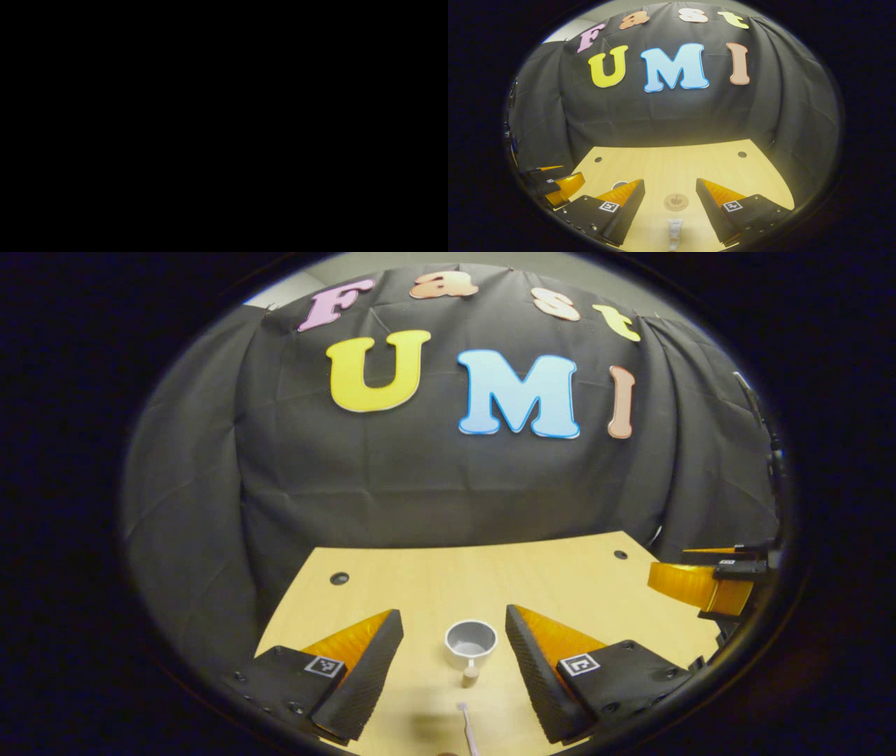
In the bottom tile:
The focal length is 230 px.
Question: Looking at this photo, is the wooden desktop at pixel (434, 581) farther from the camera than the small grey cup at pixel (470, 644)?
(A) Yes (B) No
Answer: A

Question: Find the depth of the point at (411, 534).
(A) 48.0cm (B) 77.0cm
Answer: B

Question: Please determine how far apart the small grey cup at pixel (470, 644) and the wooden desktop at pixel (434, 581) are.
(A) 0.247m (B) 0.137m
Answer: A

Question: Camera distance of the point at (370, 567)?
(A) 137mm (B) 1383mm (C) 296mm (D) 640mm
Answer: D

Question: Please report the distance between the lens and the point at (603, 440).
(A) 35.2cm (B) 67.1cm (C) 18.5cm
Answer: B

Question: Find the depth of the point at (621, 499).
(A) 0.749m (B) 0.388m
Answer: A

